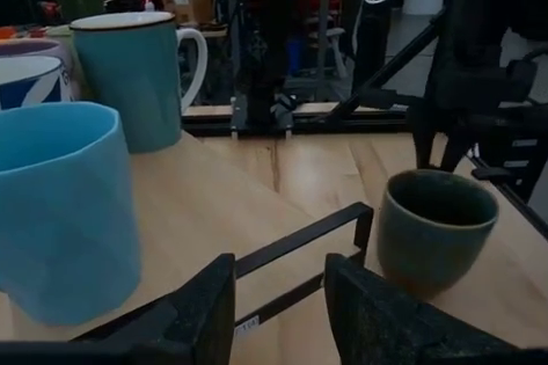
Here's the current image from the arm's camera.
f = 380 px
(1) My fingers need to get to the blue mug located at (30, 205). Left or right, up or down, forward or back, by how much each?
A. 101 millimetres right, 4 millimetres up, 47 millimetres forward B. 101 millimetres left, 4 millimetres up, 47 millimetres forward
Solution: B
